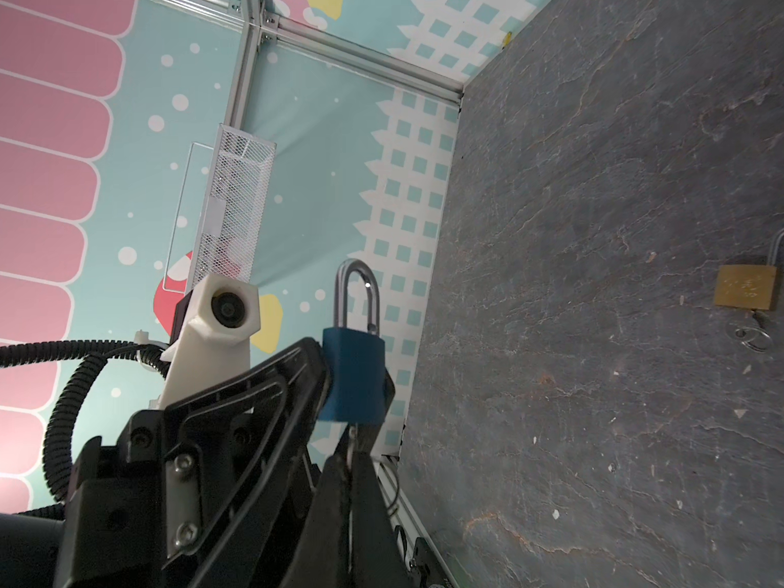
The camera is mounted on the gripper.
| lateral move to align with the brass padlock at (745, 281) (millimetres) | right: 239 |
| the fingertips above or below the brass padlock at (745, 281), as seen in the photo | below |
